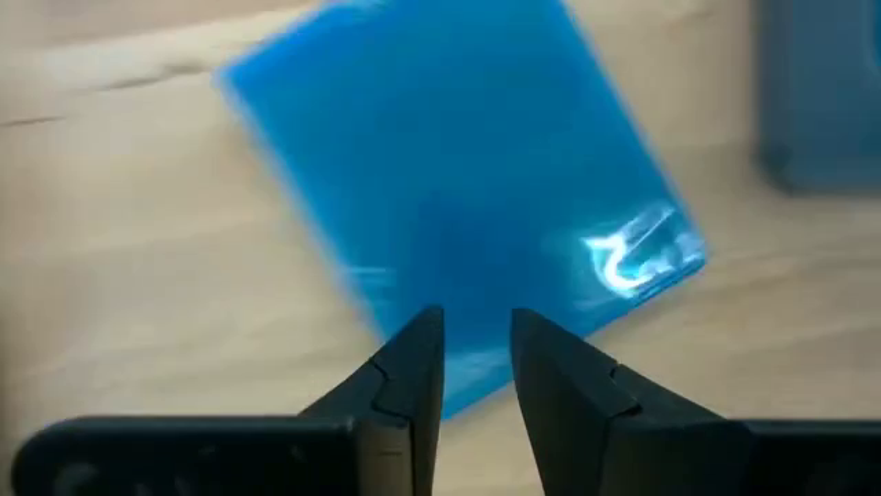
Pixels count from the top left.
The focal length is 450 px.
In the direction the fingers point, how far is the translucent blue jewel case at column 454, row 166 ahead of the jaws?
Estimated 10.0 centimetres.
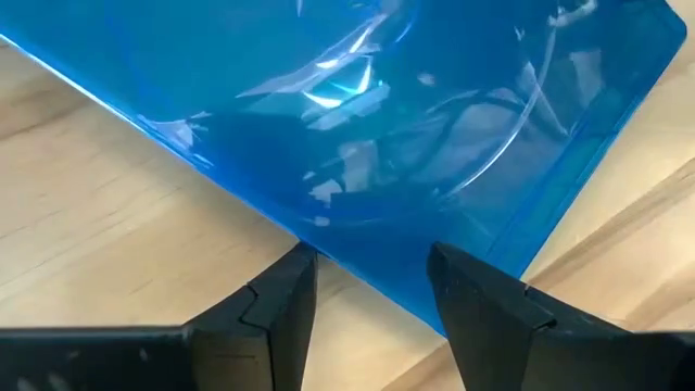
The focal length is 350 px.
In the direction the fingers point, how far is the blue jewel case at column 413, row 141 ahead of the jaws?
Estimated 2.7 centimetres.
